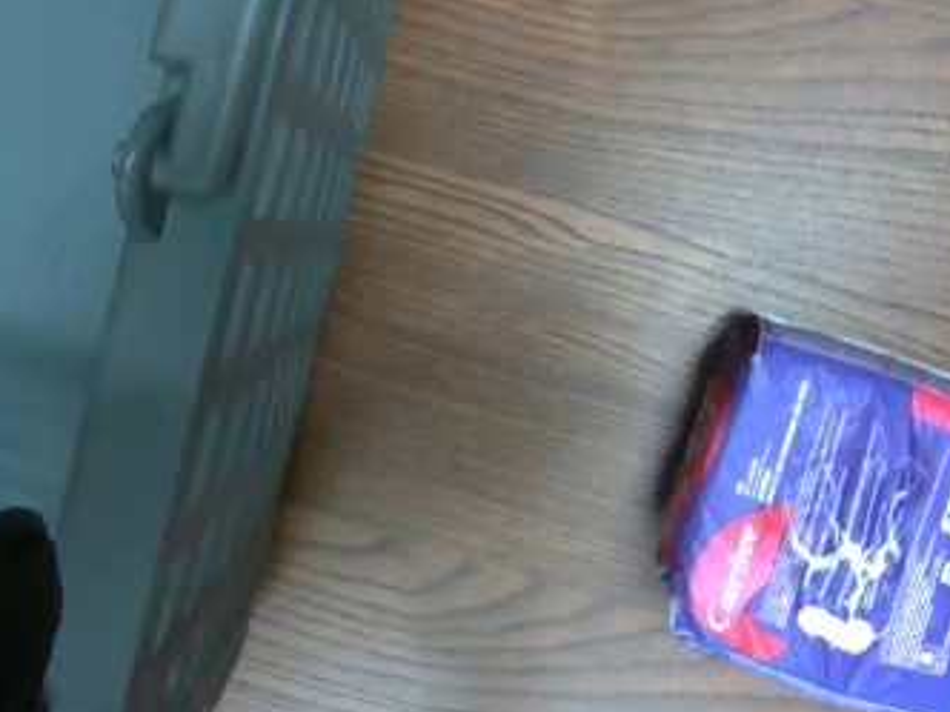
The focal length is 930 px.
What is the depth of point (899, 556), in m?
0.345
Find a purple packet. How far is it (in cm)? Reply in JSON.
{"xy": [862, 461], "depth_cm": 34.7}
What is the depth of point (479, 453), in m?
0.410
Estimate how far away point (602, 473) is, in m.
0.408
